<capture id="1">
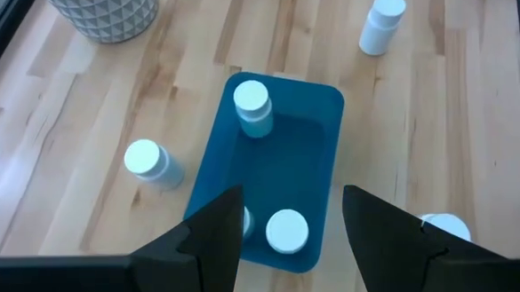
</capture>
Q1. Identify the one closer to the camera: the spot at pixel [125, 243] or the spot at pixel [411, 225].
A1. The spot at pixel [411, 225]

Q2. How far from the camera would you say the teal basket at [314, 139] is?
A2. 34.7 cm

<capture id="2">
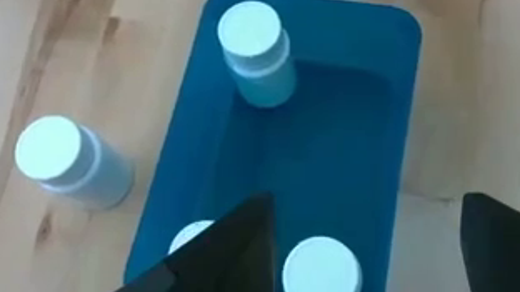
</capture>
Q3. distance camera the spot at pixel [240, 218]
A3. 9.3 cm

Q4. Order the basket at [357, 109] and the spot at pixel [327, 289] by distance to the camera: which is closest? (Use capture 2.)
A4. The spot at pixel [327, 289]

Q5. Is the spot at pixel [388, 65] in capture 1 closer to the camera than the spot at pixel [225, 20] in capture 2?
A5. No

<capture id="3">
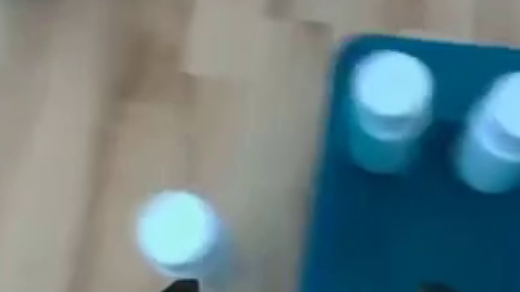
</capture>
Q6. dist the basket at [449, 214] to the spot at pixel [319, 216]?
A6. 9.8 cm

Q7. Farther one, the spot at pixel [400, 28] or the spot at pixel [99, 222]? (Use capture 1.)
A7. The spot at pixel [400, 28]

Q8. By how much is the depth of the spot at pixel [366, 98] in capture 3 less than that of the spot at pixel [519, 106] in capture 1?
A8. 4.6 cm

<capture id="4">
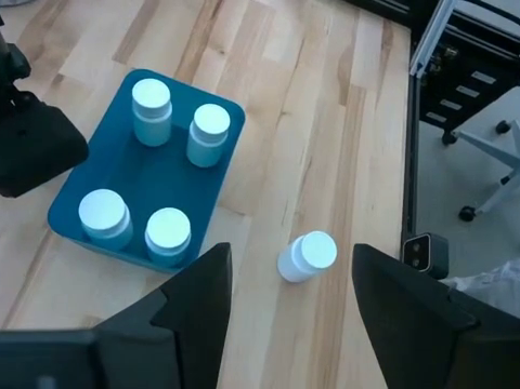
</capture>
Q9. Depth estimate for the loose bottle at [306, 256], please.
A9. 32.0 cm

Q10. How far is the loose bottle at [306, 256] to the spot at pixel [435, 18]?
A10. 45.0 cm

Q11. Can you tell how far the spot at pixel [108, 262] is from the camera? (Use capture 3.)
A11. 35.0 cm

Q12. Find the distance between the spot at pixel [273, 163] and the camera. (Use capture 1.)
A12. 34.1 cm

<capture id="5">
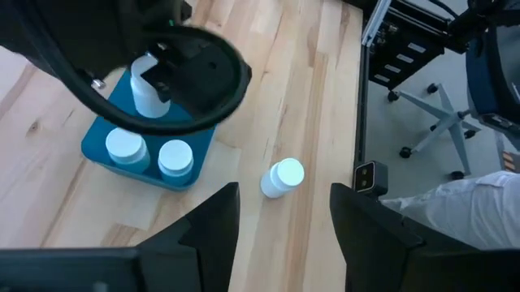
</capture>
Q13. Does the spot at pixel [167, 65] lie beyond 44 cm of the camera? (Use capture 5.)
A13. No

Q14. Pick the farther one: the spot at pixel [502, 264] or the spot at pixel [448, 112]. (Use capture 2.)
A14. The spot at pixel [448, 112]

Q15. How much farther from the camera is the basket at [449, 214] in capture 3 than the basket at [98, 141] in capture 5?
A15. 6.1 cm

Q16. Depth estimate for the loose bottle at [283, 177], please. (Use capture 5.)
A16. 32.1 cm

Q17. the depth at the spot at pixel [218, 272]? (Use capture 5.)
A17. 7.3 cm

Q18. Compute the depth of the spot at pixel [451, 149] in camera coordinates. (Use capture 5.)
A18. 183.6 cm

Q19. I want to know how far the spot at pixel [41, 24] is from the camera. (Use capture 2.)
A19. 40.6 cm

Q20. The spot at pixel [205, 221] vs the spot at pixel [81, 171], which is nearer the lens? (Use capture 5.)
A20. The spot at pixel [205, 221]

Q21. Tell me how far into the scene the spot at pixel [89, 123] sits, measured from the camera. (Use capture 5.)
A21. 34.1 cm

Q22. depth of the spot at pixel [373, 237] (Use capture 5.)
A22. 7.2 cm

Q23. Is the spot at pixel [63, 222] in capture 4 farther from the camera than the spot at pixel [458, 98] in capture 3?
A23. No

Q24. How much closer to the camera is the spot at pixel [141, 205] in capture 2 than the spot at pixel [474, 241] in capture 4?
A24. 125.4 cm

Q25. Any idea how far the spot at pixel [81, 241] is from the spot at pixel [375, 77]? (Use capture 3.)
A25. 19.1 cm

